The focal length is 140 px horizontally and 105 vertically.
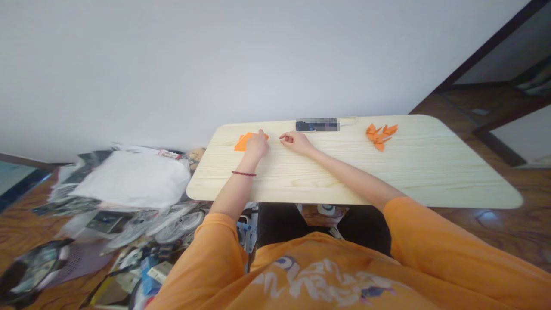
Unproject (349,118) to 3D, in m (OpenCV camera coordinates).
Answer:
(0.258, -0.186, 0.498)

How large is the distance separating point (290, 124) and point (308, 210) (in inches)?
30.91

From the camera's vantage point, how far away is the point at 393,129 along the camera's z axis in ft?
1.404

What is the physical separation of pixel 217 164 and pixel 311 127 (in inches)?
14.01

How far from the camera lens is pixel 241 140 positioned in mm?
499

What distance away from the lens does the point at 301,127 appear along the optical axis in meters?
0.497

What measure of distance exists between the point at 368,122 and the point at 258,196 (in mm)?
476

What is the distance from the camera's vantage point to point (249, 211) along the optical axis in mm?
911

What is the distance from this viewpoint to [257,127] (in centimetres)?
53.2

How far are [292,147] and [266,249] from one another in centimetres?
38.2

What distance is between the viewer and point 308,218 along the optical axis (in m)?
0.872

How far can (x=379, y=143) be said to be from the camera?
410 mm

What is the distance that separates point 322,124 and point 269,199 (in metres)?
0.353

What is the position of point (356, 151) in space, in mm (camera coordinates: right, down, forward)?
(229, -20, 401)

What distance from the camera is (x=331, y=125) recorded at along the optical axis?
45.6 centimetres

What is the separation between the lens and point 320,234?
0.404 metres

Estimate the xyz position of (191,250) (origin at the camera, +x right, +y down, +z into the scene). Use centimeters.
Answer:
(-12.6, 18.1, 19.9)
